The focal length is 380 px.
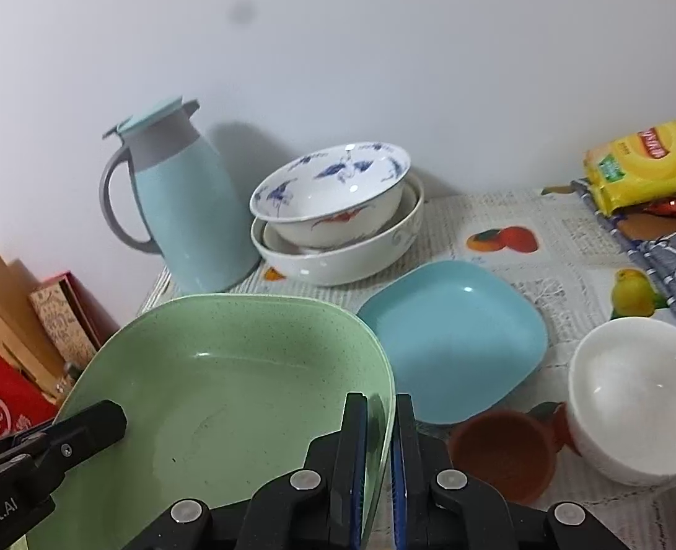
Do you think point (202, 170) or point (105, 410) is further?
point (202, 170)

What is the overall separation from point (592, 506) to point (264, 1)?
1.943 feet

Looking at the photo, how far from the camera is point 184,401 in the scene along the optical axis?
15.8 cm

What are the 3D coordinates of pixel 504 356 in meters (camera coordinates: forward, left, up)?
(0.279, -0.132, -0.064)

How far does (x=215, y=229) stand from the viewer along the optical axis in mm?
436

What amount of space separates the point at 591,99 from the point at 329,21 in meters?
0.362

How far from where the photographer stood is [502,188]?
0.495 m

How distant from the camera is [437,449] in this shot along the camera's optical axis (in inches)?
3.43

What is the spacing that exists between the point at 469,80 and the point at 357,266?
0.287 metres

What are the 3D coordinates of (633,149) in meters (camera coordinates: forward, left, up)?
(0.344, -0.352, 0.165)

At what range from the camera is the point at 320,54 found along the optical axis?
1.380ft

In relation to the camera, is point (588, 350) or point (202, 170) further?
point (202, 170)

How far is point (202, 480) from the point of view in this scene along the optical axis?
0.425 ft

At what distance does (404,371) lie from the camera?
11.69 inches

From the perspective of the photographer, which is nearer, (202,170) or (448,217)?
(202,170)

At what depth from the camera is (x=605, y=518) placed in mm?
164

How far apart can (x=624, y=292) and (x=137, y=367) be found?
1.299ft
